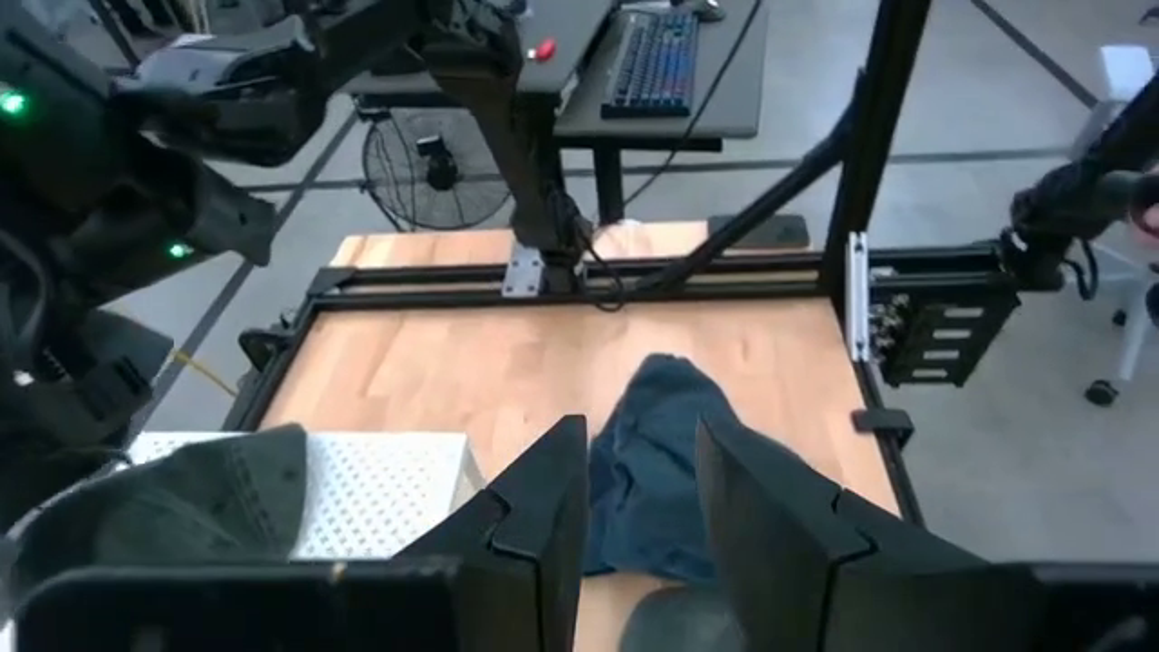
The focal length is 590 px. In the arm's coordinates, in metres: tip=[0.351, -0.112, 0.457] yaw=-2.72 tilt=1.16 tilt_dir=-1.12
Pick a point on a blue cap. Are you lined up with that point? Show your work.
Blue cap: at (656, 460)
Spot straight below the gripper: below the image
Gap right in the image ≈ 0.031 m
Gap up in the image ≈ 0.220 m
Image right, in the arm's axes = (cos(yaw), sin(yaw)) = (cos(-2.72), sin(-2.72)) = (-0.912, -0.409)
Image up, in the arm's axes = (-sin(yaw), cos(yaw)) = (0.409, -0.912)
Move = gap right × image right + gap up × image up = 0.031 × (-0.912, -0.409) + 0.220 × (0.409, -0.912) = (0.062, -0.213) m
Target = tip + move = (0.351, -0.112) + (0.062, -0.213) = (0.413, -0.325) m
Distance to move = √(0.062² + (-0.213)²) = 0.222 m
Lined up (within 0.02 m)? 0.222 ≥ 0.02, so no
